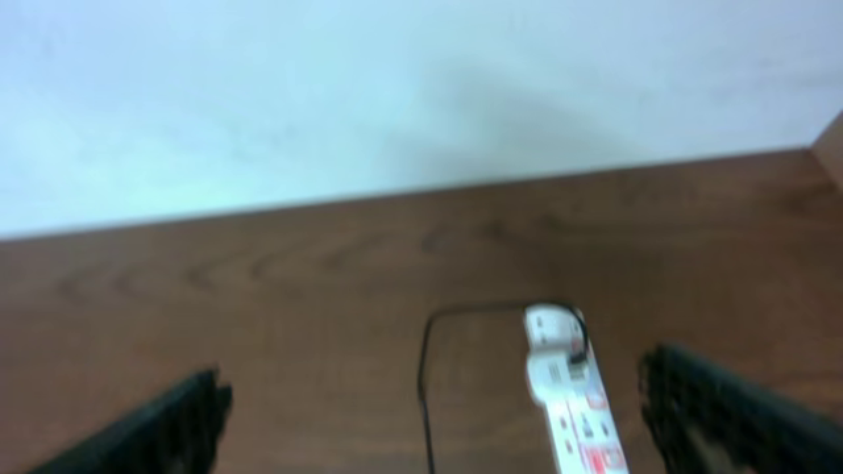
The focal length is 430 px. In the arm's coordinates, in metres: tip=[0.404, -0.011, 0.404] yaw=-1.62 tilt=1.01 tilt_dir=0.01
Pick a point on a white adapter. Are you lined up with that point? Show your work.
White adapter: pixel (567, 383)
Spot straight below the gripper: below the image
Offset right in the image ≈ 0.115 m
Offset up in the image ≈ 0.087 m
Image right, in the arm's axes = (cos(yaw), sin(yaw)) = (cos(-1.62), sin(-1.62)) = (-0.049, -0.999)
Image up, in the arm's axes = (-sin(yaw), cos(yaw)) = (0.999, -0.049)
Move = offset right × image right + offset up × image up = 0.115 × (-0.049, -0.999) + 0.087 × (0.999, -0.049) = (0.081, -0.119) m
Goal = tip + move = (0.404, -0.011) + (0.081, -0.119) = (0.485, -0.130) m
Length of the move = √(0.081² + (-0.119)²) = 0.144 m
Lined up (within 0.02 m)? 0.144 ≥ 0.02, so no
